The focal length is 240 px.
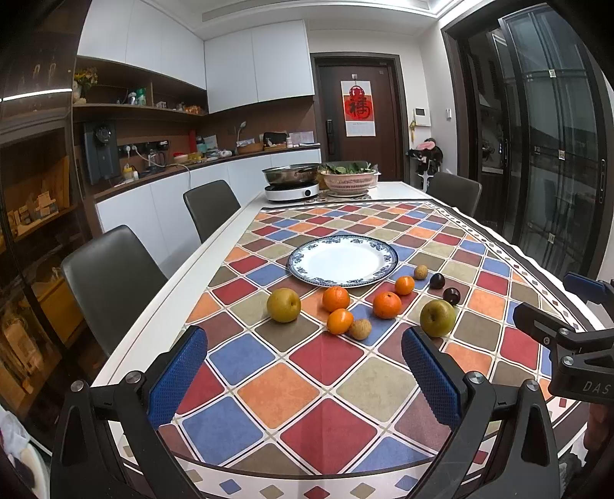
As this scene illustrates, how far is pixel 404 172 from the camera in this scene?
230.5 centimetres

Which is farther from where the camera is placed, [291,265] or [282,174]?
[282,174]

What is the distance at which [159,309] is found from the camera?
1.236ft

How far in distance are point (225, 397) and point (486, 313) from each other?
37.8 cm

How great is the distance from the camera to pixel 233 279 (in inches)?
18.00

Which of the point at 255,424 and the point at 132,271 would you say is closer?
the point at 255,424

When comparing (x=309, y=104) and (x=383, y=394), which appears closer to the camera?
(x=383, y=394)

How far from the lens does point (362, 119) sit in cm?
218.8

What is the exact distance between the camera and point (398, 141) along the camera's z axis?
2248 millimetres

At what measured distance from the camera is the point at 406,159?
7.253ft

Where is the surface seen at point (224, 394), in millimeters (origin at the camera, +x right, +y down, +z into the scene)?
(-90, 150, 225)

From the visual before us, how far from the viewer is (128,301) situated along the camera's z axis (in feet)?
2.109

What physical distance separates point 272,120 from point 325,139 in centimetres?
59.6

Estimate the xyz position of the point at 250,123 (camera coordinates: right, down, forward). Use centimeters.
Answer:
(-54.7, -140.3, 207.3)

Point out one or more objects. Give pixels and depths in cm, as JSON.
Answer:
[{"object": "chequered cloth", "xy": [322, 388], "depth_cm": 22.6}, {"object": "blue-rimmed plate", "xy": [342, 261], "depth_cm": 46.9}]

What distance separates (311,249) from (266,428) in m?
0.389

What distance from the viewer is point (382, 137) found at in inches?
89.28

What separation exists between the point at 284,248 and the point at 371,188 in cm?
77.7
